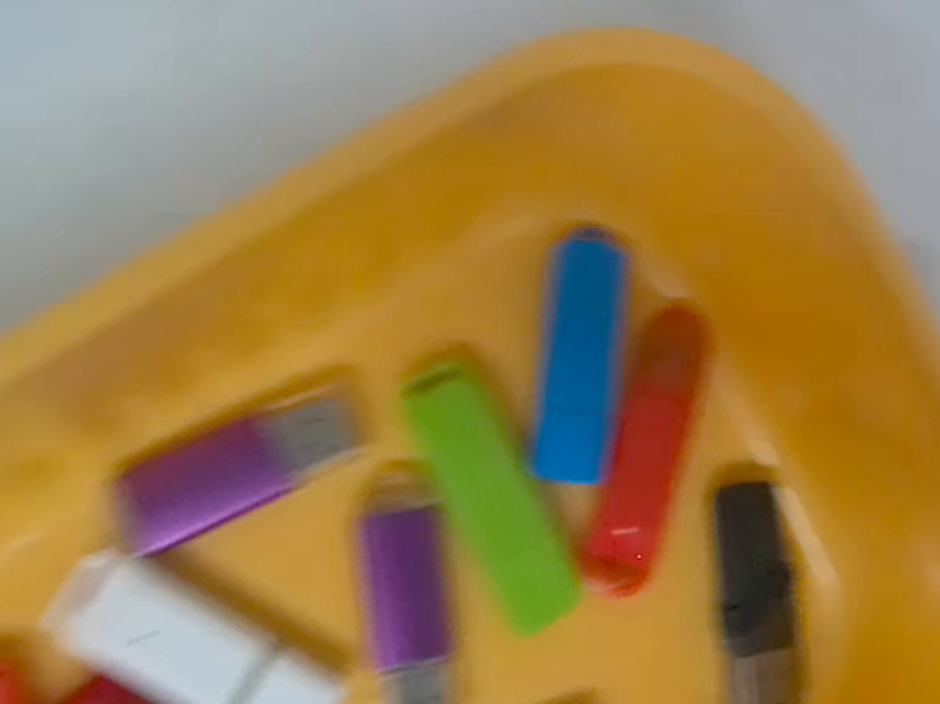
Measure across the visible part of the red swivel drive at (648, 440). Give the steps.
Real size ≈ 6.4 cm
Edges: (609, 591), (684, 303)
Size in pixels = √((684 - 609)² + (591 - 303)²) = 298 px
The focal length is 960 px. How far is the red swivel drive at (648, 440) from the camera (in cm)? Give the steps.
Depth = focal length · real size / size in pixels = 960 · 6.4 / 298 = 20.6 cm
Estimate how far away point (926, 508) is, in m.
0.199
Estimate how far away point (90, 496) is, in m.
0.189
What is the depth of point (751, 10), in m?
0.238
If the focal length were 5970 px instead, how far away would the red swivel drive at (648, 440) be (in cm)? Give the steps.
Depth = focal length · real size / size in pixels = 5970 · 6.4 / 298 = 128.2 cm
